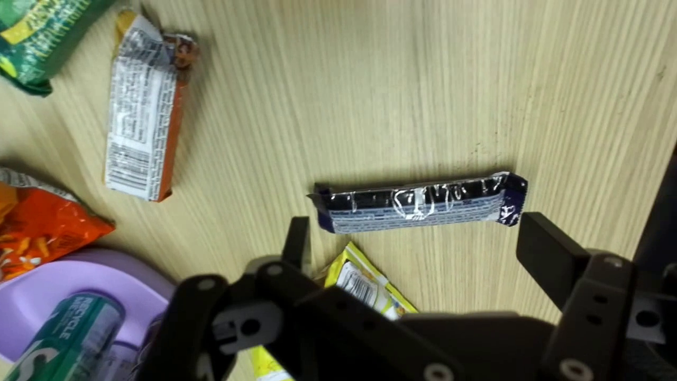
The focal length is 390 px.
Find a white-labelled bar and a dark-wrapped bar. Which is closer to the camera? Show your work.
White-labelled bar: at (138, 117), depth ≈ 24.0 cm
Dark-wrapped bar: at (418, 206), depth ≈ 28.5 cm
Depths: 24.0 < 28.5
Closer: white-labelled bar
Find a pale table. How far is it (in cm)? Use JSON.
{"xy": [370, 106], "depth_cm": 26.5}
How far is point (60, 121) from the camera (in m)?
0.271
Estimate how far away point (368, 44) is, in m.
0.242
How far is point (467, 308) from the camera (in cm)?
38.3
